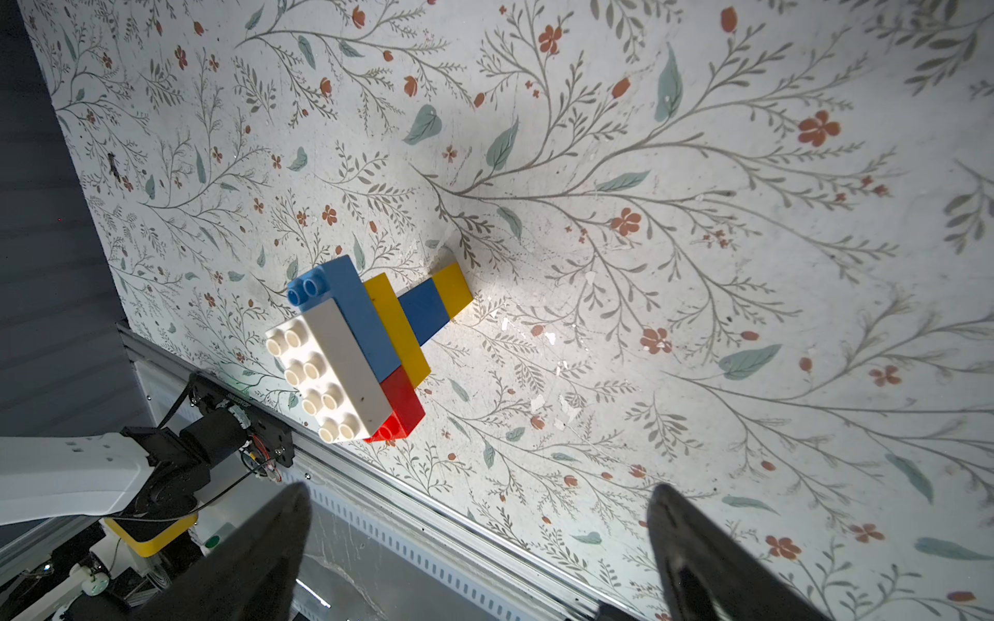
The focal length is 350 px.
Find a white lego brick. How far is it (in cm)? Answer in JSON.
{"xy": [316, 348], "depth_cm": 15.9}
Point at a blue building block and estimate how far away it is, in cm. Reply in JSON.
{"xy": [422, 305], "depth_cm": 22.6}
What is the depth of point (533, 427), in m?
0.296
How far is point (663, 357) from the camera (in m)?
0.231
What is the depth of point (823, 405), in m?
0.202
